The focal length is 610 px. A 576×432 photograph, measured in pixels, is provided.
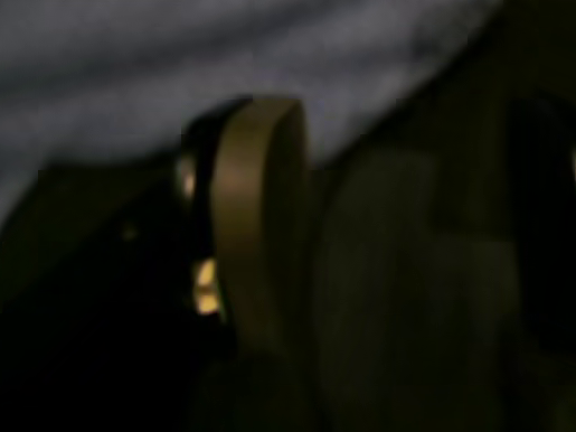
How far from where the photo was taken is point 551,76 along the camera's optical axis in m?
0.160

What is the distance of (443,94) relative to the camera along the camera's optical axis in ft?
0.570

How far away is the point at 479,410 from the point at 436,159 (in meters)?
0.075

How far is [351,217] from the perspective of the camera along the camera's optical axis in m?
0.189

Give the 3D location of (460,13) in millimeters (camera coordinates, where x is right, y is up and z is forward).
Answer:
(48, 56, 161)

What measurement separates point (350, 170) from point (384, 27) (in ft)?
0.146

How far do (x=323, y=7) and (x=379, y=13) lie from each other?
1.7cm

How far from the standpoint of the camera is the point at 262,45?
0.186m

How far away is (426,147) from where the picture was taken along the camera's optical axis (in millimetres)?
178

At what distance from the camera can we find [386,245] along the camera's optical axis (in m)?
0.186

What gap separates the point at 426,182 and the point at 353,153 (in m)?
0.024

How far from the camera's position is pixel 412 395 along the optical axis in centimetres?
18.9

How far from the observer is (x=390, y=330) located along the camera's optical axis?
0.620 feet

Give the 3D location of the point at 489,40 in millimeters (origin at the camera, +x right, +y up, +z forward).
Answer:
(58, 50, 166)

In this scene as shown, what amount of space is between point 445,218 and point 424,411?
0.191 feet

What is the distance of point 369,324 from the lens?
19.1 cm

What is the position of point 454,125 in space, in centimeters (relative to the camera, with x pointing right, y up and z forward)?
(4.9, 2.6, 17.4)

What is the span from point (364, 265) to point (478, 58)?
0.071 m
